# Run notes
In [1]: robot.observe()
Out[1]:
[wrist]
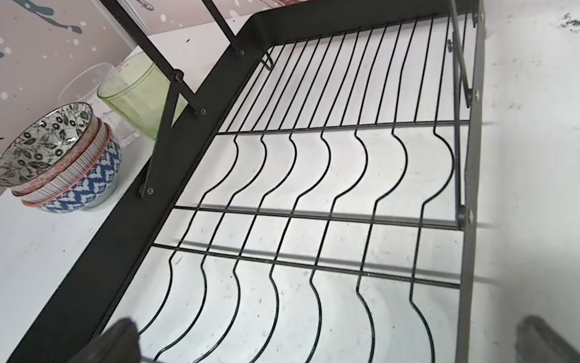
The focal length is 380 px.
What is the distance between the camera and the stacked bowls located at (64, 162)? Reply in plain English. The camera is 429 millimeters from the stacked bowls located at (64, 162).
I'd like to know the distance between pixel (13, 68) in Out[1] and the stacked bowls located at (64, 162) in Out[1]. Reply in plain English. Roughly 405 millimeters in a straight line.
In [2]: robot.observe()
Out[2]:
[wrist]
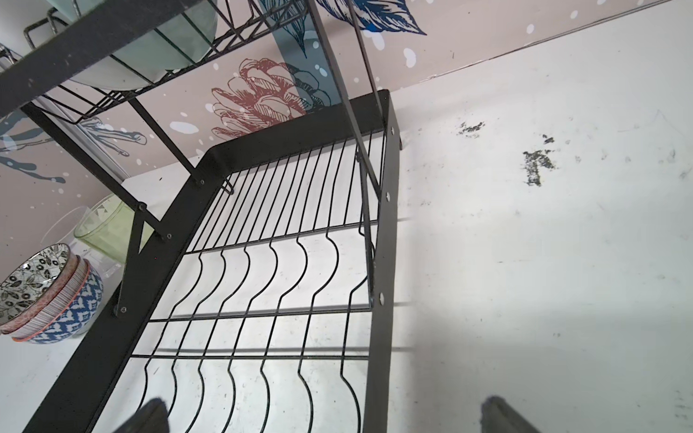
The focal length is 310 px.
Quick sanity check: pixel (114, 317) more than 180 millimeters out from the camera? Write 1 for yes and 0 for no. 1
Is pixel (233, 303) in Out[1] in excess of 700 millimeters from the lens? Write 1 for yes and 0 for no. 0
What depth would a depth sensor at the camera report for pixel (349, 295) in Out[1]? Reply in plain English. It's about 274 millimeters away.
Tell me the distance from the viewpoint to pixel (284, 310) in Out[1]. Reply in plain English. Around 282 millimeters.
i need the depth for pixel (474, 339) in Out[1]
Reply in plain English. It's roughly 231 millimeters from the lens.
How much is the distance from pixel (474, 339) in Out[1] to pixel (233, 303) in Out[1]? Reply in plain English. I'd say 171 millimeters.
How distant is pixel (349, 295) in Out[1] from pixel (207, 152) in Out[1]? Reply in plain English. approx 220 millimeters
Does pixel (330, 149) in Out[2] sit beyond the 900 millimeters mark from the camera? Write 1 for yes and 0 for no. 0
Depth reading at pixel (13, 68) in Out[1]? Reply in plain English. I'd say 700 millimeters.
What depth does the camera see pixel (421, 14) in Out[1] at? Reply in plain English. That's 385 millimeters.
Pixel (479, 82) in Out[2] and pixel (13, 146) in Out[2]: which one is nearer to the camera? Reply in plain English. Pixel (479, 82) in Out[2] is closer.
